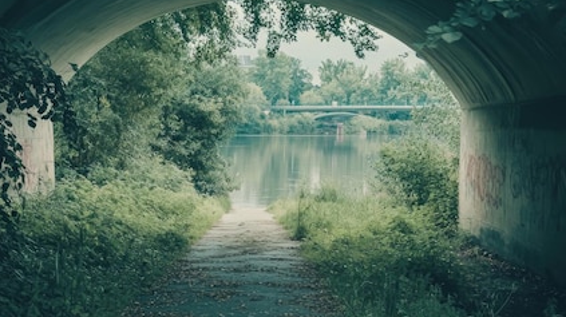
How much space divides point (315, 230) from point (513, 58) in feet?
19.8

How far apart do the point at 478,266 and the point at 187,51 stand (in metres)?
9.73

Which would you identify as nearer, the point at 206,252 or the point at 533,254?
the point at 533,254

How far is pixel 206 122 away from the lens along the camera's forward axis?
26.0 metres

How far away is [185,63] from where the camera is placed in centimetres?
2065

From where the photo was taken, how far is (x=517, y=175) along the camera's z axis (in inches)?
460

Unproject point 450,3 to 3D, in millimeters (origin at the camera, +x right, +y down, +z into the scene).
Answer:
(2096, -1949, 9615)

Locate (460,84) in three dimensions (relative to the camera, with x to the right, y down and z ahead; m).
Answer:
(3.26, -1.35, 14.11)

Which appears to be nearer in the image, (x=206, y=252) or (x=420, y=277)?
(x=420, y=277)

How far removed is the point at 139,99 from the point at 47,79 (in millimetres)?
12796

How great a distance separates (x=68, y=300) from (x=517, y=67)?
22.4ft

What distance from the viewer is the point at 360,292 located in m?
8.53

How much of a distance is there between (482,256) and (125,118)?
32.8 ft

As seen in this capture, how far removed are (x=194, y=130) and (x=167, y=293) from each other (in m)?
17.0

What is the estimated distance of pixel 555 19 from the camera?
242 inches

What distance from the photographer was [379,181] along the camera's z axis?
67.4ft

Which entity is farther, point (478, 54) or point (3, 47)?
point (478, 54)

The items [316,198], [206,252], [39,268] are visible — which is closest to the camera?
[39,268]

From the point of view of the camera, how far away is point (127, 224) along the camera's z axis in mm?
12563

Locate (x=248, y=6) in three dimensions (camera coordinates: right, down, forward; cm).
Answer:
(-73, -318, 1579)

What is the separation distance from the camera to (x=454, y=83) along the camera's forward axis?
14456mm

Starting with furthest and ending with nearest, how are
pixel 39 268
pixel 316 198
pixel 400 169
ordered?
pixel 316 198, pixel 400 169, pixel 39 268

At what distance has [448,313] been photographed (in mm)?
6856
